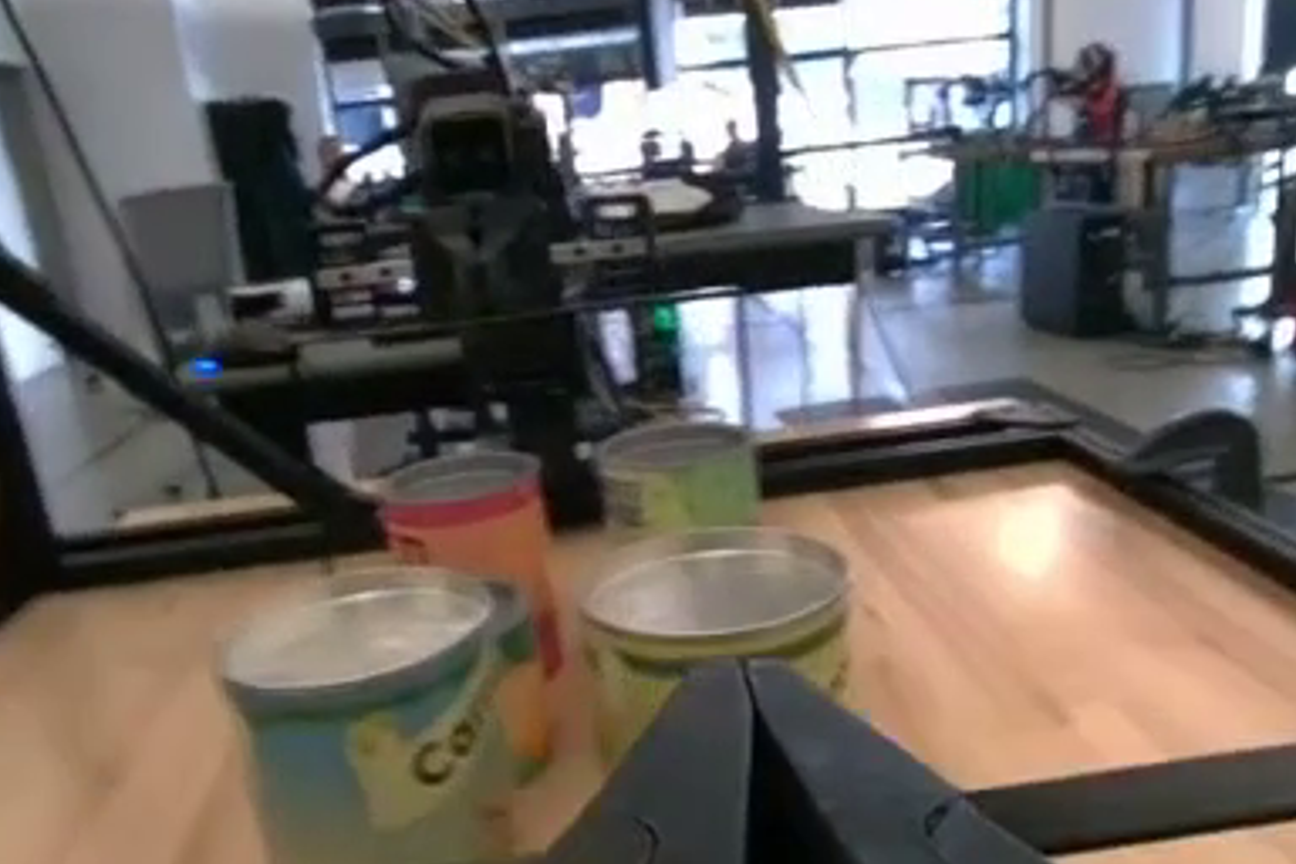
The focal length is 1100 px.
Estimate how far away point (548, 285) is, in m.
0.559
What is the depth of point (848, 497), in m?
0.762
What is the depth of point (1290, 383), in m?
3.994
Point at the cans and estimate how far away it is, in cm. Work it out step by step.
Location: (717, 629)
Opposite edges: (592, 659), (849, 588)
Span in pixels = sqrt((849 - 592)^2 + (659 - 588)^2) = 267 px
Real span: about 6.4 cm
Distance from the camera = focal length * real span / span in pixels = 1100 * 6.4 / 267 = 26.4 cm
